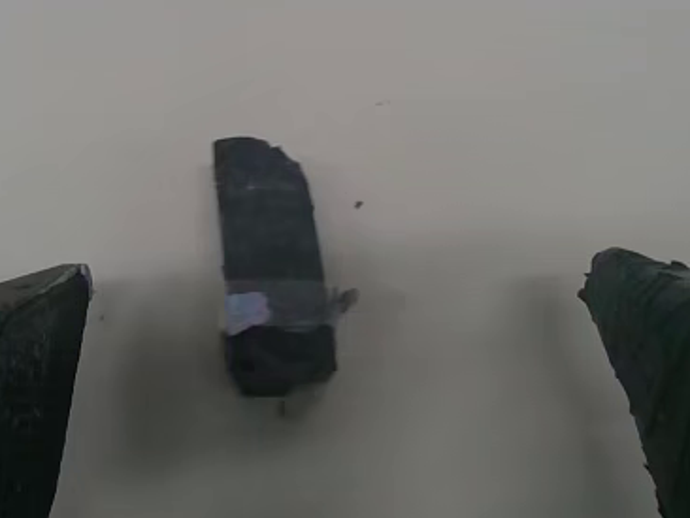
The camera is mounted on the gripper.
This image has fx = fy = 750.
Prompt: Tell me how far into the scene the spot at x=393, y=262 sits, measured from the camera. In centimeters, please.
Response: 11.9 cm.

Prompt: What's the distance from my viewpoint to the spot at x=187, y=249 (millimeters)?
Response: 118 mm.

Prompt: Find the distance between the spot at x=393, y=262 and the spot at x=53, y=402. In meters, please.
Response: 0.057 m.

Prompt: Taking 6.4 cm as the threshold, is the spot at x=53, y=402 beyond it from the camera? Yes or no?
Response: Yes.

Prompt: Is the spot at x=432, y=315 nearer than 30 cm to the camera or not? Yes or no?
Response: Yes.

